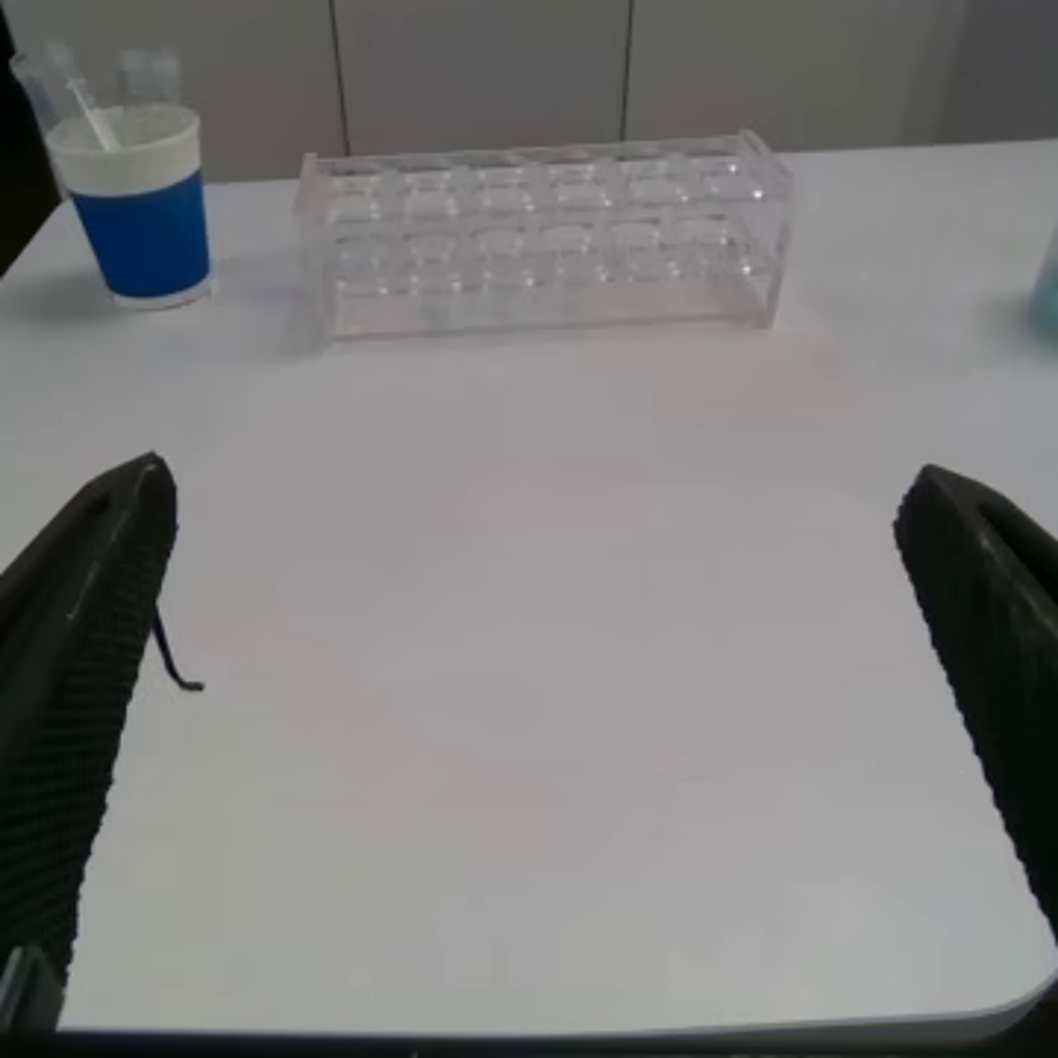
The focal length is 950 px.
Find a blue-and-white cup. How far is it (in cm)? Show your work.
Pixel: (133, 186)
Opposite edges: (121, 108), (137, 307)
Size in pixels = √((137 - 121)² + (307 - 108)²) = 200 px
Real size ≈ 10.5 cm
Depth = focal length × real size / size in pixels = 950 × 10.5 / 200 = 49.9 cm
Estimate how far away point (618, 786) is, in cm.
28.4
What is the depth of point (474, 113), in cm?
134.2
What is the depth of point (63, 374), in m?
0.475
